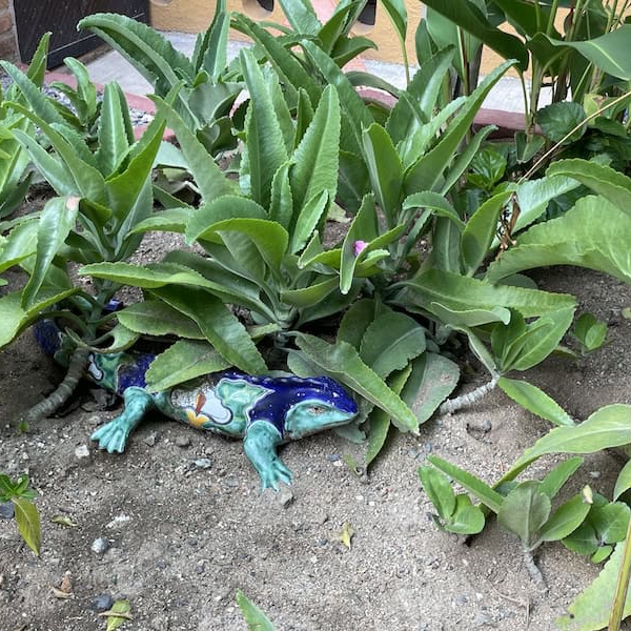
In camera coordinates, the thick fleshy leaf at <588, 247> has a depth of 1.44 m.
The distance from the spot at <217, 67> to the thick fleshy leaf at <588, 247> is 0.77 m.
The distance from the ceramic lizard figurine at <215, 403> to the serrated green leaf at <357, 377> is 0.18 m.
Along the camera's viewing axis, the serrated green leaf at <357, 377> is 1.55 m out.
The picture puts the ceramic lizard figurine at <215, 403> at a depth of 1.57 m.
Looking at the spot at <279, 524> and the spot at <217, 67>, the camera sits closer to the spot at <279, 524>.
